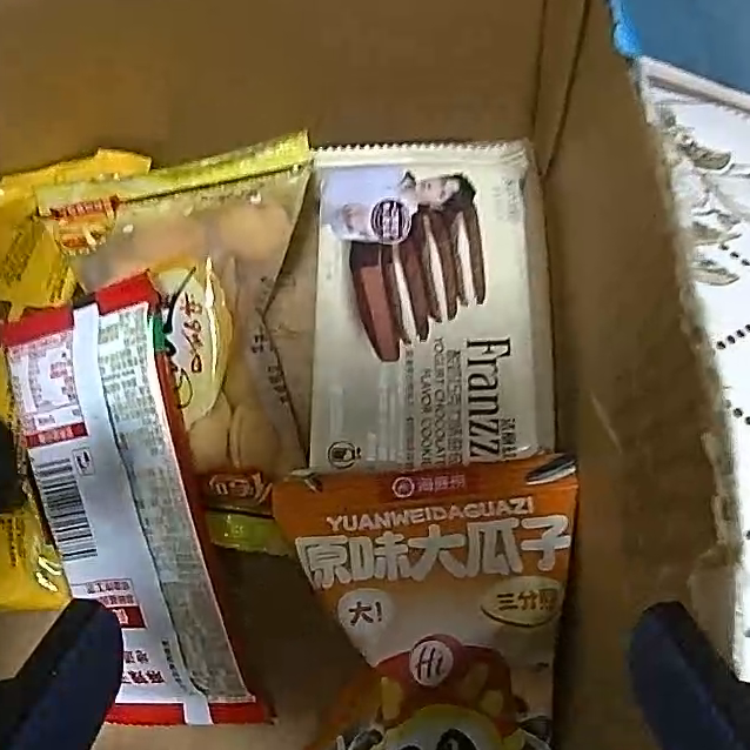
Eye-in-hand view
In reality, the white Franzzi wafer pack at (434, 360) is 6.6 centimeters wide.
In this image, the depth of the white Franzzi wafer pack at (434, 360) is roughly 20.2 centimeters.
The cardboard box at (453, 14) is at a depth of 18.0 centimeters.
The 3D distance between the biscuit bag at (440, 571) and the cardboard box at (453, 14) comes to 15.0 centimeters.
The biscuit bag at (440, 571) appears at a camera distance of 18.0 centimeters.
